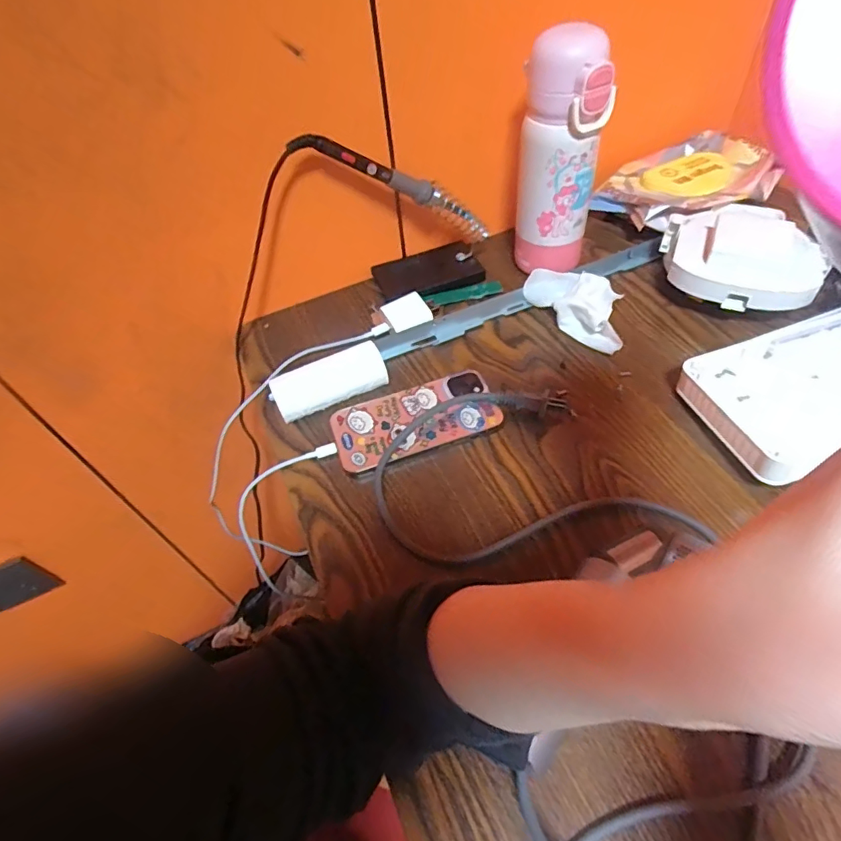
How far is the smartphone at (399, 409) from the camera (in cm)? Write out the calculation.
Edges: (339, 460), (498, 406)
Physical size parallel to the image plane ≈ 15.1 cm
Apparent size = √((498 − 339)² + (460 − 406)²) = 168 px
Focal length ≈ 510 px
Depth = focal length × physical size / apparent size = 510 × 15.1 / 168 = 45.8 cm
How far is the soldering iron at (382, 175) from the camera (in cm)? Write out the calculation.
Edges: (291, 139), (489, 233)
Physical size parallel to the image plane ≈ 21.4 cm
Apparent size = √((489 − 291)² + (233 − 139)²) = 219 px
Depth = focal length × physical size / apparent size = 510 × 21.4 / 219 = 49.8 cm
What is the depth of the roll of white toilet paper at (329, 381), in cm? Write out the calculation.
Edges: (275, 403), (383, 359)
Physical size parallel to the image plane ≈ 11.1 cm
Apparent size = √((383 − 275)² + (403 − 359)²) = 117 px
Depth = focal length × physical size / apparent size = 510 × 11.1 / 117 = 48.4 cm
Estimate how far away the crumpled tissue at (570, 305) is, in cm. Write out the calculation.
Edges: (525, 281), (622, 346)
Physical size parallel to the image plane ≈ 11.7 cm
Apparent size = √((622 − 525)² + (346 − 281)²) = 117 px
Depth = focal length × physical size / apparent size = 510 × 11.7 / 117 = 51.0 cm
